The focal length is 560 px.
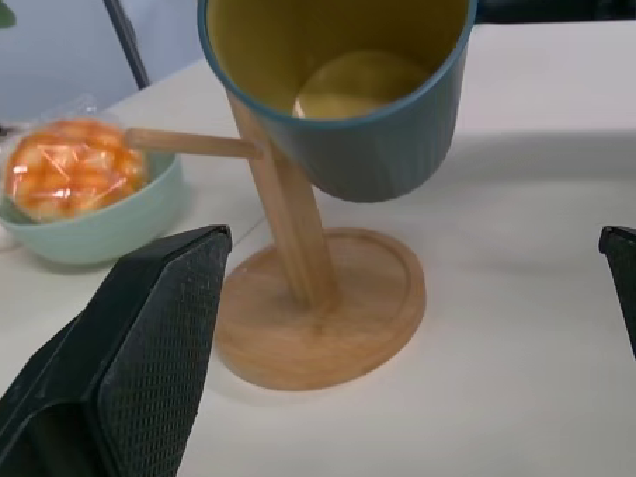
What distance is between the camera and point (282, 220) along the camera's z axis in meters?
0.285

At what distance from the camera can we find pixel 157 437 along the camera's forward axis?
7.3 centimetres

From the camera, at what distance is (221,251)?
10.0 cm

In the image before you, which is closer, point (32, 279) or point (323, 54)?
point (323, 54)

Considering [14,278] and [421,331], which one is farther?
[14,278]

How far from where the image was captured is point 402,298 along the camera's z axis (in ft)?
0.974

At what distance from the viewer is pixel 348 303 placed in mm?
301

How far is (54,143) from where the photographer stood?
41.2cm

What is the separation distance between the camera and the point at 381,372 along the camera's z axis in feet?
0.900

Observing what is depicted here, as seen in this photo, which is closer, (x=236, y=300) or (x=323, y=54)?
(x=323, y=54)

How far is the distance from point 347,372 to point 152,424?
0.211m

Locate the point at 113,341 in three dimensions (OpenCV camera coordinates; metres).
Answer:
(-0.023, 0.012, 0.066)

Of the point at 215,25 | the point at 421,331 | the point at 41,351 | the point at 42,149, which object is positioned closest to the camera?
the point at 41,351

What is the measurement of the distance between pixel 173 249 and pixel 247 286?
24.4 centimetres

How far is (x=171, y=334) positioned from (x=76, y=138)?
0.379 metres

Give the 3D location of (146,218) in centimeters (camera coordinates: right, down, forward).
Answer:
(-11.5, -1.4, 38.6)

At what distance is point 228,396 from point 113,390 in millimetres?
232

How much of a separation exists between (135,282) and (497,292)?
0.255 metres

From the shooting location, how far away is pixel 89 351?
0.065 meters

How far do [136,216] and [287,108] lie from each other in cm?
19.1

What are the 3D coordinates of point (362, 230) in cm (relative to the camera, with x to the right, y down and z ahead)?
(2.9, -0.5, 35.3)

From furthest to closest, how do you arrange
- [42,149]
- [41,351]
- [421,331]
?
1. [42,149]
2. [421,331]
3. [41,351]

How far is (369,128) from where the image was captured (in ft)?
0.503
